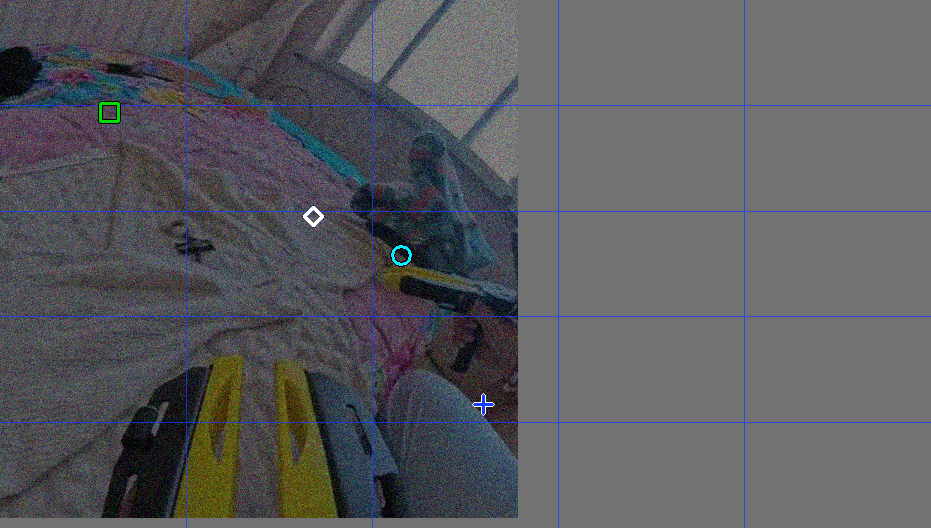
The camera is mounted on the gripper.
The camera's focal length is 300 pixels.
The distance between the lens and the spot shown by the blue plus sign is 145.1 centimeters.
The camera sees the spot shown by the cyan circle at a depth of 69.1 centimeters.
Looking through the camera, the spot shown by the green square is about 68.3 centimeters away.
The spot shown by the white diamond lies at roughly 65.9 centimeters from the camera.
